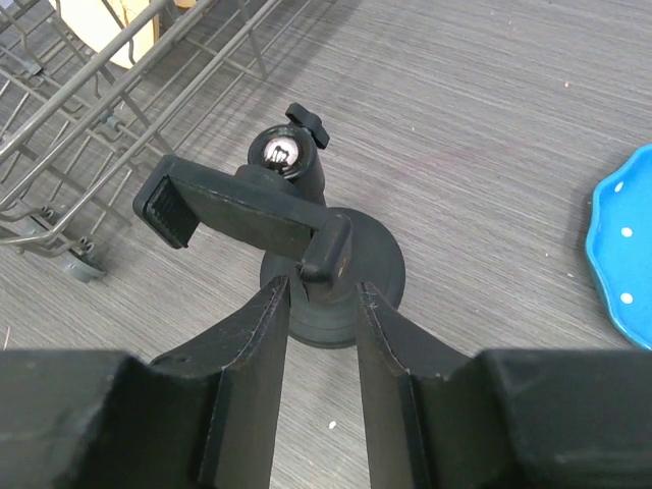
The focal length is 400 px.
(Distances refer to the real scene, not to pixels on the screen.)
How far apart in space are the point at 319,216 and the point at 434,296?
199 mm

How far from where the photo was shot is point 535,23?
0.380 metres

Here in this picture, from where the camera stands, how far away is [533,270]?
0.979 feet

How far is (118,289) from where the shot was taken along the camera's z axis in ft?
1.092

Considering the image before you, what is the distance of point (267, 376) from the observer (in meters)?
0.092

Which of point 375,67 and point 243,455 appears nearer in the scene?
point 243,455

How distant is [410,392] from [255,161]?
4.72 inches

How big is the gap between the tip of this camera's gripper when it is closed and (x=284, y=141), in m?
0.059

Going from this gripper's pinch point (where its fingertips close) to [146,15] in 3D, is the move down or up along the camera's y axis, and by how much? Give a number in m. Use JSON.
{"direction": "up", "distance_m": 0.147}

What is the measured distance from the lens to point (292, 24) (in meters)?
0.417

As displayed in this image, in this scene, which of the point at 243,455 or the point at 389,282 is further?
the point at 389,282

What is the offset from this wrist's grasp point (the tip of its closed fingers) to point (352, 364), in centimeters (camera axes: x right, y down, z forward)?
(2.1, 7.0, 14.1)

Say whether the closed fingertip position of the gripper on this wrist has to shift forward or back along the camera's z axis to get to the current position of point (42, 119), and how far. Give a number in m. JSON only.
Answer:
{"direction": "forward", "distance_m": 0.056}

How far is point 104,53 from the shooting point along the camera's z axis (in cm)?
21.5

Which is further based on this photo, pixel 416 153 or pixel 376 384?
pixel 416 153

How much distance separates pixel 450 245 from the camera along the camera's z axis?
31.3 centimetres

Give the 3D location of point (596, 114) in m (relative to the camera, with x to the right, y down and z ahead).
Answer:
(0.230, -0.111, 0.338)

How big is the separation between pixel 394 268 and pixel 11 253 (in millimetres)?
343

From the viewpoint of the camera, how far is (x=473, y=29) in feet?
1.267

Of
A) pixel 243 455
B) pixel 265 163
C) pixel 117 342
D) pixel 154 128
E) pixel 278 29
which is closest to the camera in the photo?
pixel 243 455

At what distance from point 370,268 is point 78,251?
0.744ft

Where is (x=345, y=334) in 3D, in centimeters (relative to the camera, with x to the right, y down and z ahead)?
(1.3, 6.5, 28.8)

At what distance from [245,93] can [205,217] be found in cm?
28.5

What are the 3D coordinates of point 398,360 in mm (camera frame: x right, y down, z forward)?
(14, 22, 76)

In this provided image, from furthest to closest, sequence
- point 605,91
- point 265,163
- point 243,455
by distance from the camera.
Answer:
1. point 605,91
2. point 265,163
3. point 243,455

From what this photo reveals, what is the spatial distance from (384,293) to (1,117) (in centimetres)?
43.6

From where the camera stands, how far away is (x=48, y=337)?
12.80 inches
